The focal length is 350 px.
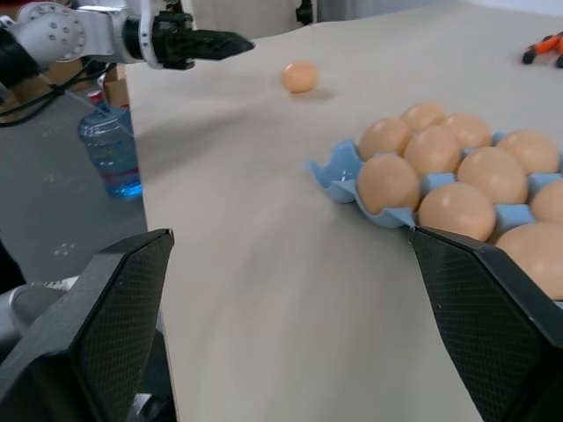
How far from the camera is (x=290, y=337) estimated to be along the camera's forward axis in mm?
196

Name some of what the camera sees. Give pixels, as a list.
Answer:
- water bottle (109, 151)

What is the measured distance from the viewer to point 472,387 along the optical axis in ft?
0.239

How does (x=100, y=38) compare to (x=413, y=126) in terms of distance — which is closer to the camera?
(x=413, y=126)

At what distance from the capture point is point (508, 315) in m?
0.063

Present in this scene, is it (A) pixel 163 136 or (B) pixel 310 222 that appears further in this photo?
(A) pixel 163 136

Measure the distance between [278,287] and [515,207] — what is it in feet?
0.509

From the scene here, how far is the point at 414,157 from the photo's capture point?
26.0 cm

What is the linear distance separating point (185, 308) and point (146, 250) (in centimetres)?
14.6

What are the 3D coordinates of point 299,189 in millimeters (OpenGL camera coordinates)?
(20, 17, -302)

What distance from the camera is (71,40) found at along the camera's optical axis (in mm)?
348

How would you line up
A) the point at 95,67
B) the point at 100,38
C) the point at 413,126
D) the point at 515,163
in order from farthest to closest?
the point at 95,67 → the point at 100,38 → the point at 413,126 → the point at 515,163

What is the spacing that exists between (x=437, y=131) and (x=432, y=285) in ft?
0.668

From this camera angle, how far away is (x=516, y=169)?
0.225 meters

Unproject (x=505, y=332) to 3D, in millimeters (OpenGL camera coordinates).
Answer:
(42, -23, -63)

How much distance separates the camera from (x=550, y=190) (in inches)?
8.31

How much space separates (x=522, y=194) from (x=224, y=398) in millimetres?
218

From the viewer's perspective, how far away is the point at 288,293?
21.9 centimetres
